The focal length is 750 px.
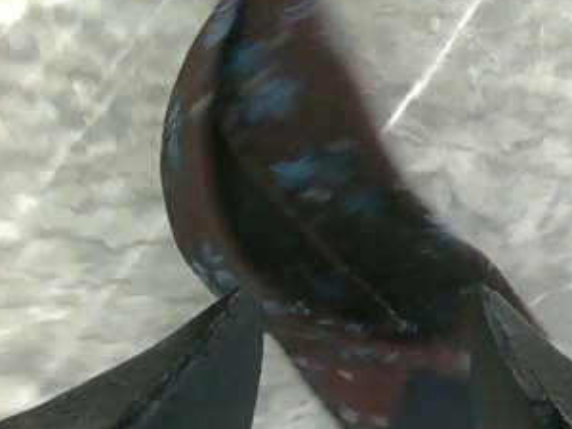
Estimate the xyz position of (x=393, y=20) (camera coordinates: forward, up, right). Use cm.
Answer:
(24.5, 6.4, 3.6)

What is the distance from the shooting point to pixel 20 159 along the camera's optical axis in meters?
0.220

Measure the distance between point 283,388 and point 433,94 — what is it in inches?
4.42

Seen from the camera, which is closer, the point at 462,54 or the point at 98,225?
the point at 98,225

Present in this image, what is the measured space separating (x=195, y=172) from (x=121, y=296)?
4.4 centimetres

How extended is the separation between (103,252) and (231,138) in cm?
5.1

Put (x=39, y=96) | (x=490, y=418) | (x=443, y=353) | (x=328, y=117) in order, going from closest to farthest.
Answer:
(x=490, y=418) < (x=39, y=96) < (x=328, y=117) < (x=443, y=353)

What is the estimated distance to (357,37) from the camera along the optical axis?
9.55 inches

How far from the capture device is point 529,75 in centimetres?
26.3

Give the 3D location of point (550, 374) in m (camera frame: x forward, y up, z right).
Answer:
(0.094, -0.021, 0.034)

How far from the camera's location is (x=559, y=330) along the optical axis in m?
0.286

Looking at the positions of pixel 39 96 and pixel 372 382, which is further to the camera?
pixel 372 382

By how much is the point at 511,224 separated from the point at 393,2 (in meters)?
0.092

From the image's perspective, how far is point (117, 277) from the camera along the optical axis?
23.3 cm

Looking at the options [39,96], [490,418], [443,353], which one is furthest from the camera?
[443,353]

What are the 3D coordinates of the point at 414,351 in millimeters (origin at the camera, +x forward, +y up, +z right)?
(261, -48, 45)

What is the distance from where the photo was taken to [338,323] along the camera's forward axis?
25.3 cm

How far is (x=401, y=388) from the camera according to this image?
10.33 inches

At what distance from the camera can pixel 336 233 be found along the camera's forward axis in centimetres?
24.7

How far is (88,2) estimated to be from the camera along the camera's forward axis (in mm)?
218

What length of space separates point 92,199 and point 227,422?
0.401 feet

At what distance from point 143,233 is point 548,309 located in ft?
0.512

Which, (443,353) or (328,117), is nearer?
(328,117)
